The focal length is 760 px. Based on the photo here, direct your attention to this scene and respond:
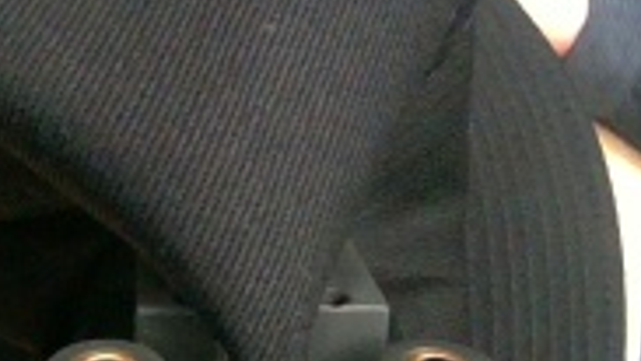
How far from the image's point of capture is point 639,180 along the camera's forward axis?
54.3cm

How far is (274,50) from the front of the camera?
81 millimetres

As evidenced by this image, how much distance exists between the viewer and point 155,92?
0.076m

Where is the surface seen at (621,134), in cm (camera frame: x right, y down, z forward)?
(18.9, -2.8, 54.5)

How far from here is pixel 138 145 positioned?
7.4 cm

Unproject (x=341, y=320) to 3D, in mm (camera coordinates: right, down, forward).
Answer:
(2, 16, 87)

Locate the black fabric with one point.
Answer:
(117,68)

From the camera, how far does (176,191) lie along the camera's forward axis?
75 millimetres

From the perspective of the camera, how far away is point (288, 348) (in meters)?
0.079

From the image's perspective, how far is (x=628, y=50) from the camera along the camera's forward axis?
0.511m

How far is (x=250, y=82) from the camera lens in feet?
0.260
